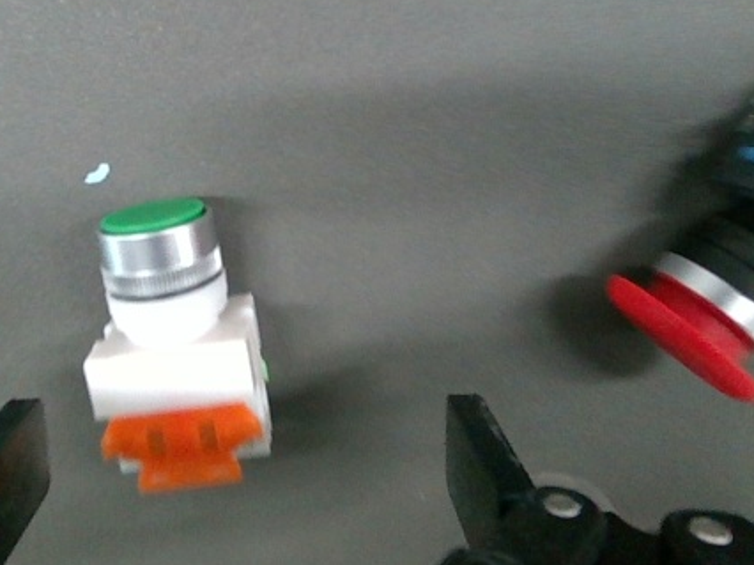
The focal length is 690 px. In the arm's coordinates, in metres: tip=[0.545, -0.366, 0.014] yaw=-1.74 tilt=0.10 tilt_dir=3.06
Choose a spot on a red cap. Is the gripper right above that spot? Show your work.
Red cap: at (692, 321)
Spot straight below the gripper: (249, 442)
Offset right in the picture ≈ 0.101 m
Offset up in the picture ≈ 0.030 m
Picture right, in the arm's axes = (cos(yaw), sin(yaw)) = (cos(-1.74), sin(-1.74)) = (-0.168, -0.986)
Picture up, in the arm's axes = (-sin(yaw), cos(yaw)) = (0.986, -0.168)
Move = offset right · picture right + offset up · picture up = 0.101 · (-0.168, -0.986) + 0.030 · (0.986, -0.168) = (0.013, -0.105) m
New position = tip + move = (0.545, -0.366) + (0.013, -0.105) = (0.558, -0.471) m
Distance to move = √(0.013² + (-0.105)²) = 0.106 m
Lined up (within 0.02 m)? 0.106 ≥ 0.02, so no
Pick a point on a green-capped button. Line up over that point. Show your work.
Green-capped button: at (177, 344)
Spot straight below the gripper: (249, 442)
Offset right in the picture ≈ -0.015 m
Offset up in the picture ≈ 0.027 m
Picture right, in the arm's axes = (cos(yaw), sin(yaw)) = (cos(-1.74), sin(-1.74)) = (-0.168, -0.986)
Picture up, in the arm's axes = (-sin(yaw), cos(yaw)) = (0.986, -0.168)
Move = offset right · picture right + offset up · picture up = -0.015 · (-0.168, -0.986) + 0.027 · (0.986, -0.168) = (0.029, 0.010) m
New position = tip + move = (0.545, -0.366) + (0.029, 0.010) = (0.574, -0.356) m
Distance to move = √(0.029² + 0.010²) = 0.031 m
Lined up before the move (within 0.02 m)? 0.031 ≥ 0.02, so no
